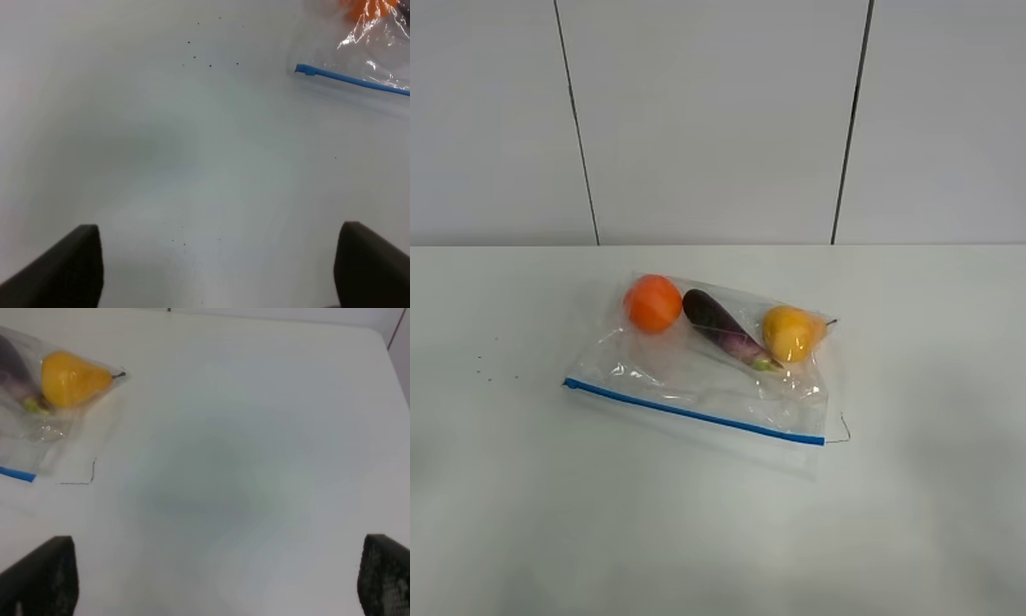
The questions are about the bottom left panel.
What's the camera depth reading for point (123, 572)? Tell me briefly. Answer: Roughly 394 millimetres from the viewpoint.
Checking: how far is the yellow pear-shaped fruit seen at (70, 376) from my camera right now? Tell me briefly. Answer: Depth: 506 millimetres.
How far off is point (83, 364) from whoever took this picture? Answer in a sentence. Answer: The depth is 526 millimetres.
